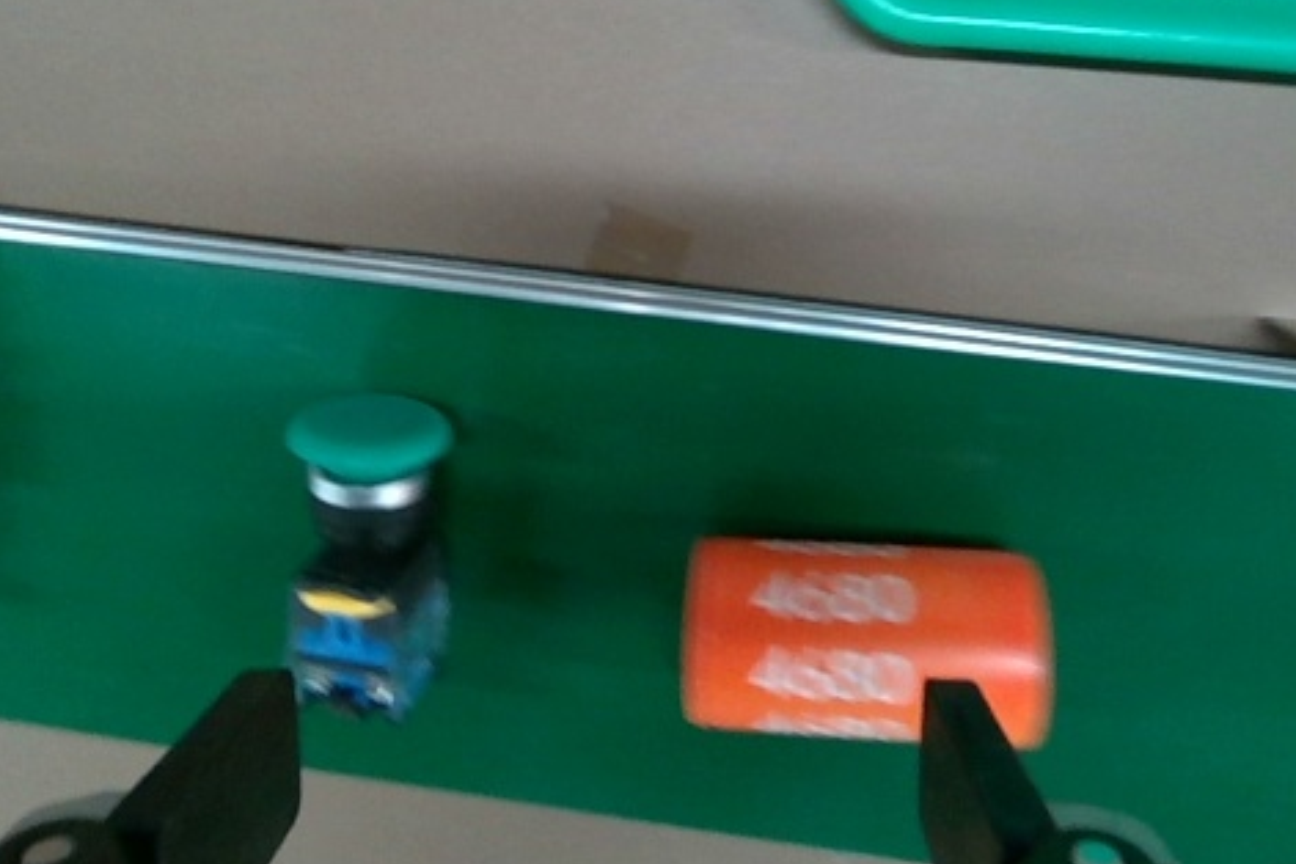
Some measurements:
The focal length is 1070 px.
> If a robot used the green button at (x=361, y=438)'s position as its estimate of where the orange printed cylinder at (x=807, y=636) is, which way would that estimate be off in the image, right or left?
left
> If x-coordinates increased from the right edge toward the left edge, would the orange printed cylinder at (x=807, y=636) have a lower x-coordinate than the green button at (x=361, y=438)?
yes
